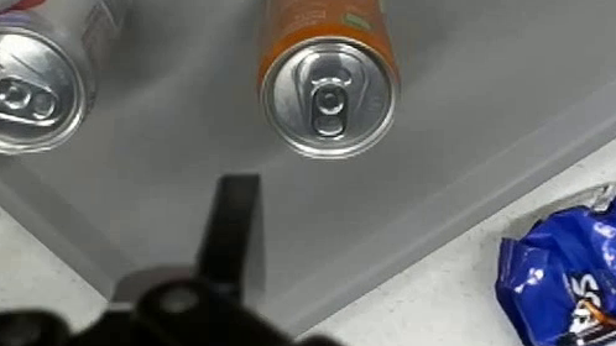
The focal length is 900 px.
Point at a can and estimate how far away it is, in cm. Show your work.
Position in the image: (330, 69)
Edge pixels: (261, 54), (392, 54)
Apparent size = 392 - 261 = 131 px
True size ≈ 5.0 cm
Distance from the camera = focal length · true size / apparent size = 900 · 5.0 / 131 = 34.4 cm
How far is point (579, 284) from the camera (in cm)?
47.8
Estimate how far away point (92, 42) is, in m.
0.358
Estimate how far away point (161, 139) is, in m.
0.474
